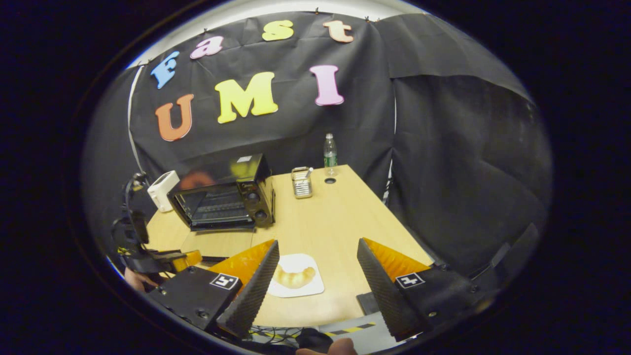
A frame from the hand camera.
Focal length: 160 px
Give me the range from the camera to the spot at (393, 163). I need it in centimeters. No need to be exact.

110 centimeters

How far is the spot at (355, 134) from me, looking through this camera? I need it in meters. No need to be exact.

0.93 meters

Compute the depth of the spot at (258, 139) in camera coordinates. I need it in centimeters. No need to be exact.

82 centimeters

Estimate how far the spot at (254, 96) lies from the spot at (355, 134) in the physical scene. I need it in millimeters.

659 millimeters

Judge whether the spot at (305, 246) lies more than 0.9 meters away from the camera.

no

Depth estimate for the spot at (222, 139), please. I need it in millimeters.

757 millimeters

